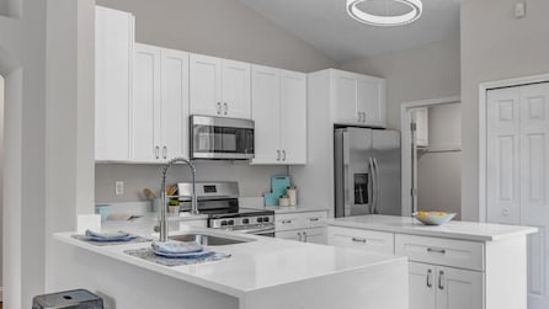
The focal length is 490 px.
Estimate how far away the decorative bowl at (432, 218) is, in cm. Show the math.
Edge pixels: (413, 214), (455, 215)
Actual size: about 27.7 cm
Size in pixels = sqrt((455 - 413)^2 + (215 - 214)^2) = 42 px
Depth = focal length * actual size / size in pixels = 490 * 27.7 / 42 = 323.2 cm
